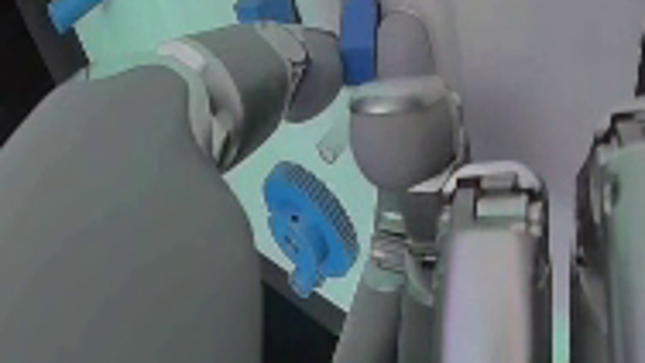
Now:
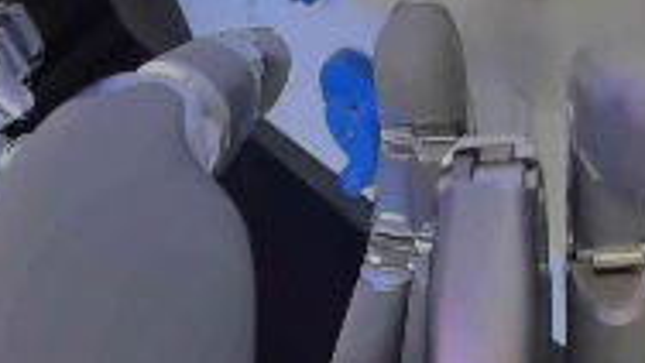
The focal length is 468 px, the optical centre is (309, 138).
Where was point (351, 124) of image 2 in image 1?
[294, 235]
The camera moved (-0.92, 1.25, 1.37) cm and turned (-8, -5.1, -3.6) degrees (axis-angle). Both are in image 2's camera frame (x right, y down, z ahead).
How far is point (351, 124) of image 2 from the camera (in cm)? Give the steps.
In image 1: (294, 235)
Lens distortion: too large to triangulate
Estimated depth ≈ 23.8 cm
